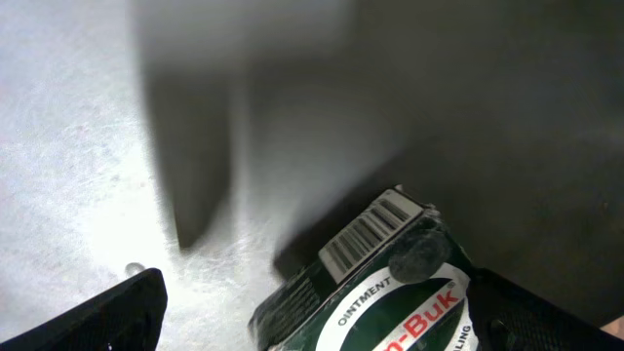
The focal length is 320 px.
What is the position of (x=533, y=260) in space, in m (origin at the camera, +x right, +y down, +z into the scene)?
(0.082, 0.032, 0.117)

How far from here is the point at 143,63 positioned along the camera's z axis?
0.272 feet

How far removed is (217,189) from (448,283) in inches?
2.83

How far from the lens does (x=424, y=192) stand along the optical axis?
10.3cm

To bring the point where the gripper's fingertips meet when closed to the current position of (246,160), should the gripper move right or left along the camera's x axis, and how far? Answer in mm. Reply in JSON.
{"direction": "left", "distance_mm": 20}

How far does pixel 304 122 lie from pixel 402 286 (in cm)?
5.3

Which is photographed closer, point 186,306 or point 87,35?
point 87,35

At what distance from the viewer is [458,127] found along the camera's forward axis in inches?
3.77

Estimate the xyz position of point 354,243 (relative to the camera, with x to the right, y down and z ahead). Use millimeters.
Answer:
(12, 20, 94)

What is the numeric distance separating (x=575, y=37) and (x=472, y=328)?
8.7 cm

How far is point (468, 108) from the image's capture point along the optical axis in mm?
94

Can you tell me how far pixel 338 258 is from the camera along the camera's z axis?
9.4 centimetres

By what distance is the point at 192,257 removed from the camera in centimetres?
10.7

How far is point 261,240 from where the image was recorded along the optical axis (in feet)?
0.348

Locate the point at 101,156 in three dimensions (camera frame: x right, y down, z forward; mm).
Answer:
(-62, -6, 91)

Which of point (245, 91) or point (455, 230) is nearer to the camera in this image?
point (245, 91)

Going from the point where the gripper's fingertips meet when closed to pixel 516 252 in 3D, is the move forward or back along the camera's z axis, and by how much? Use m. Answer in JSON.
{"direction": "forward", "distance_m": 0.020}

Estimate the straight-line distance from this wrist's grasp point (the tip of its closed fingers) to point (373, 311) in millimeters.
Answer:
20

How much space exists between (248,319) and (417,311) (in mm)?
65

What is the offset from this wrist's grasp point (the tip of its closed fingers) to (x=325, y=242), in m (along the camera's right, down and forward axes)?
(0.005, -0.011, 0.013)

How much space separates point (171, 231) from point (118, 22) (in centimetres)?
6.1

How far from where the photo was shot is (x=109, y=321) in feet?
0.235

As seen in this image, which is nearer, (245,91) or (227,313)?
(245,91)

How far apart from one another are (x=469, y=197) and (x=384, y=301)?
0.047 meters

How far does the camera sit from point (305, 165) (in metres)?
0.097
